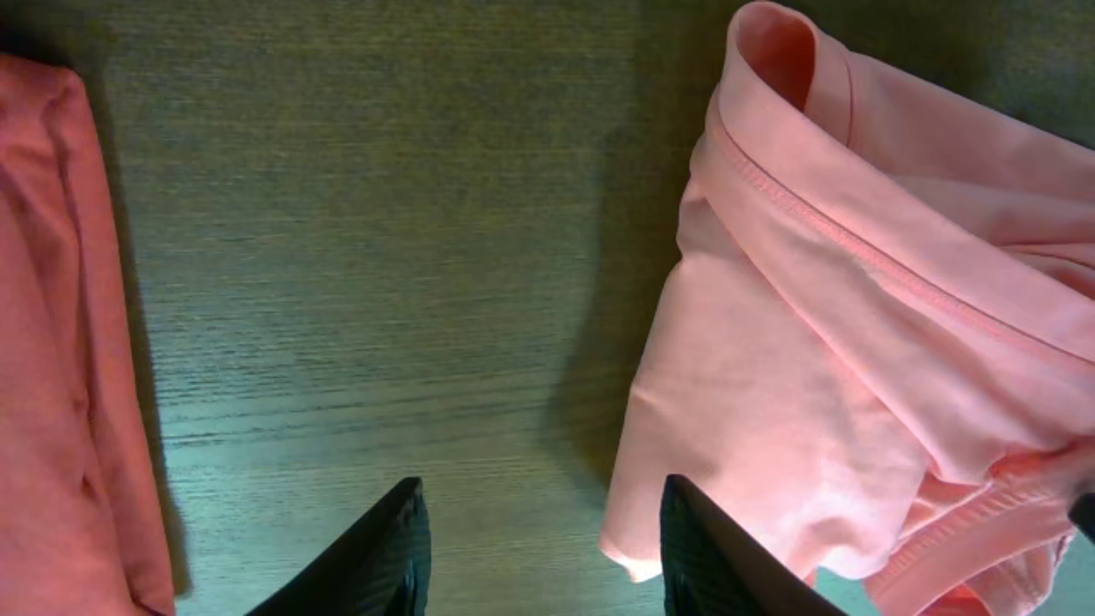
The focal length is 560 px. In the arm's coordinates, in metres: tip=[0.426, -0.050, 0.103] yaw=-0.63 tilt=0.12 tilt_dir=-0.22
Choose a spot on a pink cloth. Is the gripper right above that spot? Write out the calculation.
Pink cloth: at (864, 387)
Where the gripper would land: (511, 280)
Error right in the picture ≈ 0.109 m
Error up in the picture ≈ -0.022 m
Picture right, in the arm's axes = (cos(yaw), sin(yaw)) = (cos(-0.63), sin(-0.63)) = (0.808, -0.589)
Picture up, in the arm's axes = (-sin(yaw), cos(yaw)) = (0.589, 0.808)
Move = error right × picture right + error up × picture up = 0.109 × (0.808, -0.589) + (-0.022) × (0.589, 0.808) = (0.075, -0.082) m
Goal = tip + move = (0.426, -0.050) + (0.075, -0.082) = (0.501, -0.132) m
Distance to move = √(0.075² + (-0.082)²) = 0.111 m
Lined up (within 0.02 m)? 0.111 ≥ 0.02, so no
